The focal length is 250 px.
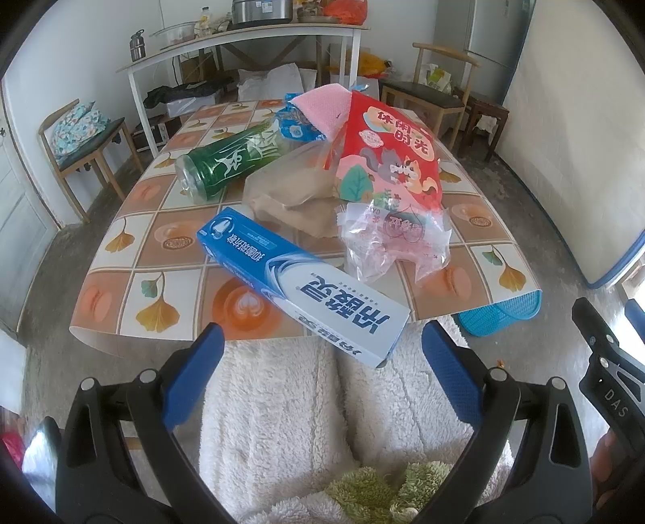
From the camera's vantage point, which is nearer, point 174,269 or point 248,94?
point 174,269

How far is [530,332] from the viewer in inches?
25.70

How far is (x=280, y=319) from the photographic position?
20.1 cm

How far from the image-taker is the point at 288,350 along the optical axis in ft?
0.672

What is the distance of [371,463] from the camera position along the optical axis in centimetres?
18.0

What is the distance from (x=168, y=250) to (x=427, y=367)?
0.968ft

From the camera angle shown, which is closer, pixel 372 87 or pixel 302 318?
pixel 302 318

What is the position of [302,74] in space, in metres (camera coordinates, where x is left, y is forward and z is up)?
(0.139, 1.283, 1.173)

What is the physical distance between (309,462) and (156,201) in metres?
0.371

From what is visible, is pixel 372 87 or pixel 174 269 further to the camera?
pixel 372 87

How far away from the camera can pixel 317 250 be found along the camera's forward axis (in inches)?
9.78

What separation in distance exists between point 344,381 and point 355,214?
163mm

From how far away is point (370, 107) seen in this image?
0.274 meters

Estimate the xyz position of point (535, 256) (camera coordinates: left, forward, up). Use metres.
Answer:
(-1.038, 0.881, -0.001)

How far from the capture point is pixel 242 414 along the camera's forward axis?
6.55 inches

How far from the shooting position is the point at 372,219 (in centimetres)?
21.8

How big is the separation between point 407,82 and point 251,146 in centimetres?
137.3

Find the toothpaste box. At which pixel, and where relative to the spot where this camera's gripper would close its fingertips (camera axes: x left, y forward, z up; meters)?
(302,282), offset (0.015, 0.053, 0.015)
